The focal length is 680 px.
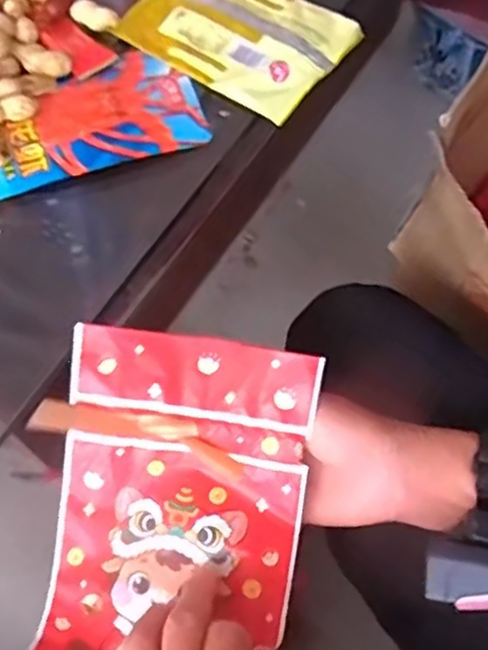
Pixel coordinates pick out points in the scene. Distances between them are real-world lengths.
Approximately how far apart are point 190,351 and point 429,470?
153mm

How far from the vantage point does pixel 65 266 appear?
2.468 ft

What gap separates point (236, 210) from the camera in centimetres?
97.6

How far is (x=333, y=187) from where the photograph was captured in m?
0.99

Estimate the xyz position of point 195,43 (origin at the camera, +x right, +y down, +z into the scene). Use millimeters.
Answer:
(-35, -195, 494)

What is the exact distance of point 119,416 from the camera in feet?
1.30

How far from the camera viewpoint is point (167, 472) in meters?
0.41

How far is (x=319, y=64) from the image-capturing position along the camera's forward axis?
481 millimetres

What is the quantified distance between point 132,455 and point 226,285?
23.29 inches

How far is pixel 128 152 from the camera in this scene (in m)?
0.45

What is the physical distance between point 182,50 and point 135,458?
28.6 cm

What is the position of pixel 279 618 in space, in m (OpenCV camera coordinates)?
(0.020, 0.168, 0.373)

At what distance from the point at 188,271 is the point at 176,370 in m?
0.58

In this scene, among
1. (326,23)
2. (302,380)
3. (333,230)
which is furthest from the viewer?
(333,230)

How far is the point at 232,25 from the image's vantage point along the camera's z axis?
49.6 cm

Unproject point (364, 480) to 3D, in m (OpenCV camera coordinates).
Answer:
(0.070, 0.091, 0.390)

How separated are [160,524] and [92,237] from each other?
41.9 cm

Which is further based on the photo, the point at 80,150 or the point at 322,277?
the point at 322,277

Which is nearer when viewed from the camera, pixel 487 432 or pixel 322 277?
pixel 487 432

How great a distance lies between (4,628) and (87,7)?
683 millimetres

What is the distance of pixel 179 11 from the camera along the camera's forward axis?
0.51 meters

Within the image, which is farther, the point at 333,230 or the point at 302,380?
the point at 333,230

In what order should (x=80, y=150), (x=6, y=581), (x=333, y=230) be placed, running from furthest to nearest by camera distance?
1. (x=333, y=230)
2. (x=6, y=581)
3. (x=80, y=150)
